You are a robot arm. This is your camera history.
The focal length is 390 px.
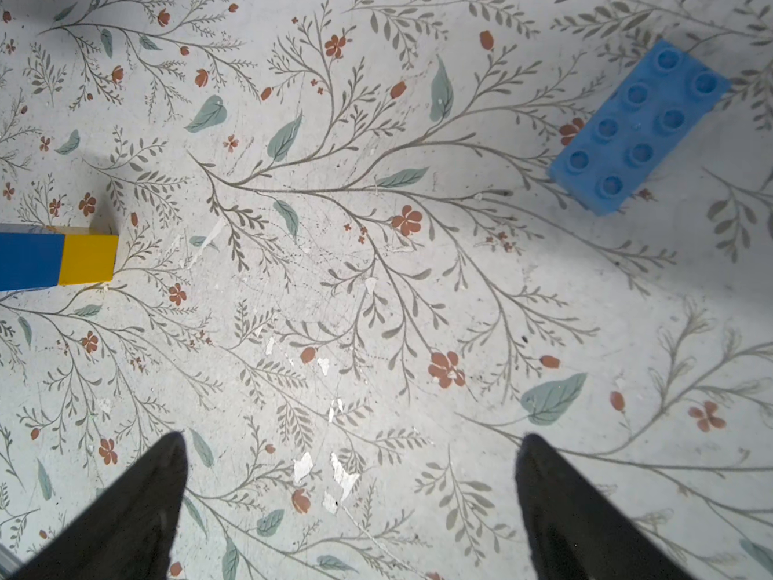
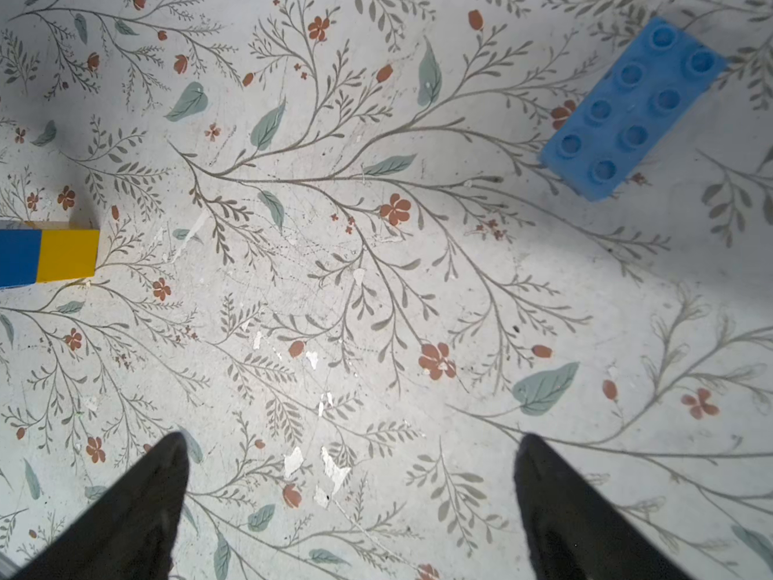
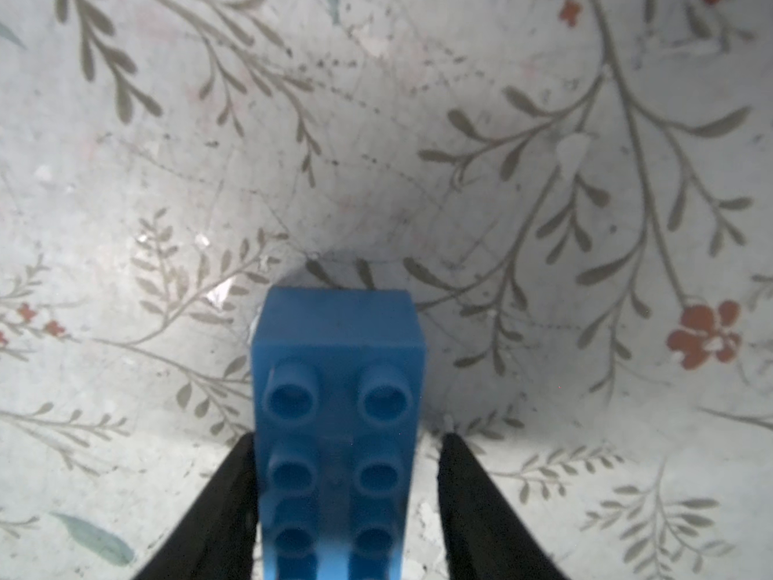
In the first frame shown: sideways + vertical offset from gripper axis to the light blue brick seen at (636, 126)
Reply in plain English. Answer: You'd go 4.6 inches to the right and 2.0 inches up.
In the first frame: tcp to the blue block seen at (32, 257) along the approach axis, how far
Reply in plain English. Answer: 5.3 inches in the pointing direction.
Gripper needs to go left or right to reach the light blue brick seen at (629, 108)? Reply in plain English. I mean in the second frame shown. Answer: Going by the photo, right.
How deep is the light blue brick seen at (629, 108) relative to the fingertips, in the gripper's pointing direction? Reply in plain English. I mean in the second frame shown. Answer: The light blue brick seen at (629, 108): 4.0 inches.
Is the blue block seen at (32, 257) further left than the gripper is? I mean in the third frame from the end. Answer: Yes.
